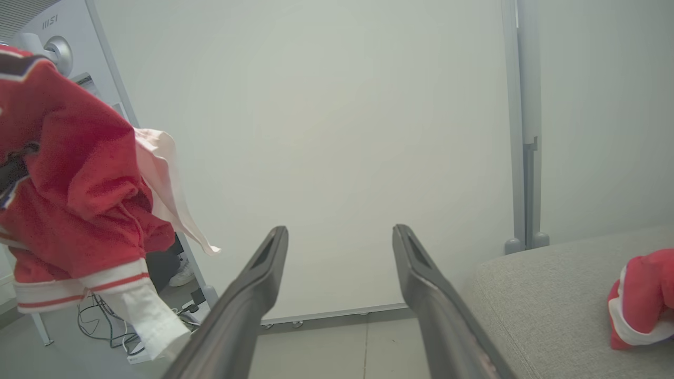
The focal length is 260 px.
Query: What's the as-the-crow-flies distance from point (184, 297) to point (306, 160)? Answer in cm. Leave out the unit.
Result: 108.0
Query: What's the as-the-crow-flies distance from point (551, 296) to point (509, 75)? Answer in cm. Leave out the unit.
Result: 49.1
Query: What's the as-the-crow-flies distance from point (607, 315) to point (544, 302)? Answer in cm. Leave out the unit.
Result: 6.1
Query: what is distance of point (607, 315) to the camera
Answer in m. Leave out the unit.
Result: 0.265
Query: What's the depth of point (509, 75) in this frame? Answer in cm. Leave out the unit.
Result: 58.5
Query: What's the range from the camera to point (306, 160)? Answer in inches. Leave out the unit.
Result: 26.6
